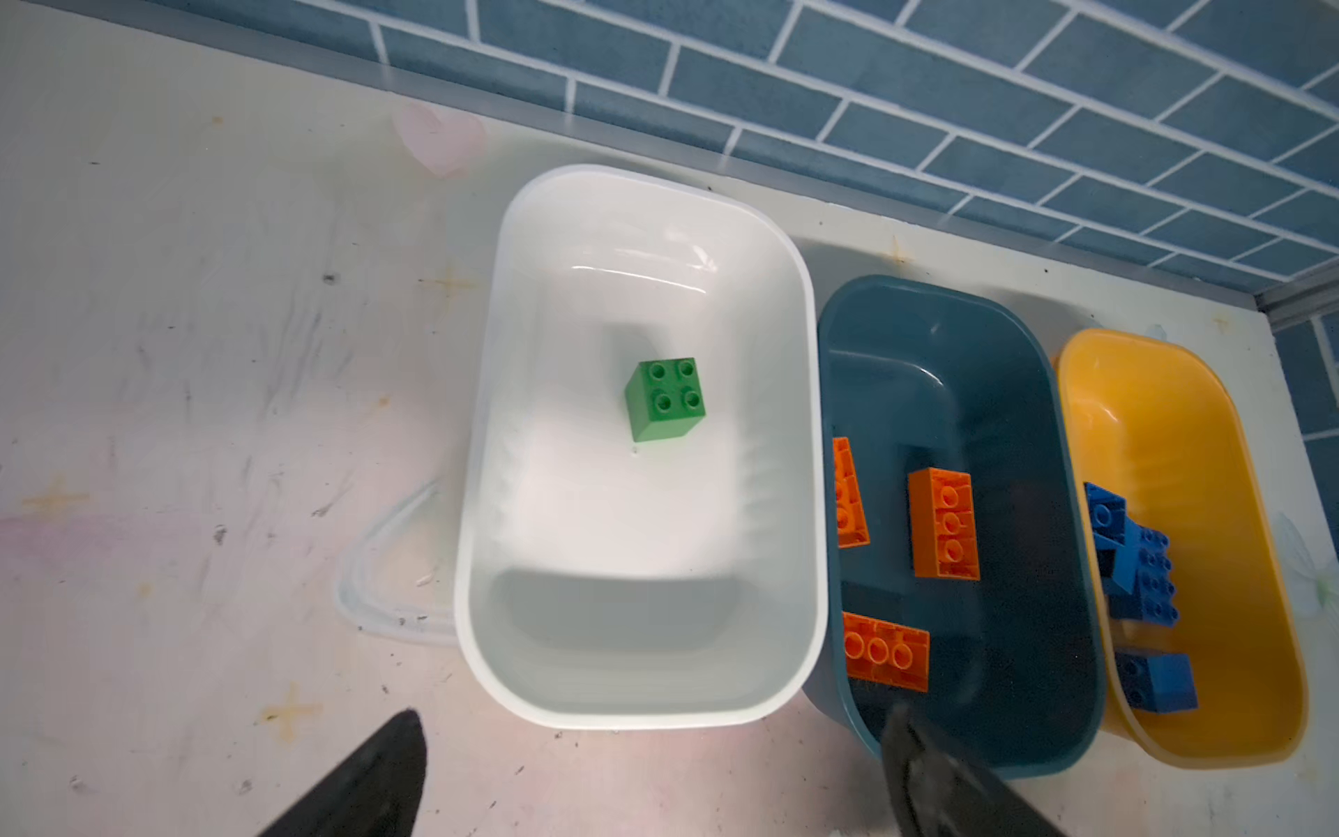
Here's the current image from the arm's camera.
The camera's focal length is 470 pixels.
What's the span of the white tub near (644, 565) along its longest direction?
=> Probably 24.3 cm.
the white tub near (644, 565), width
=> Roughly 16.4 cm.
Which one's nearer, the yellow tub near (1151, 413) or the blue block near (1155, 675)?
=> The blue block is closer to the camera.
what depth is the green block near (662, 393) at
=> Maybe 24.2 cm.
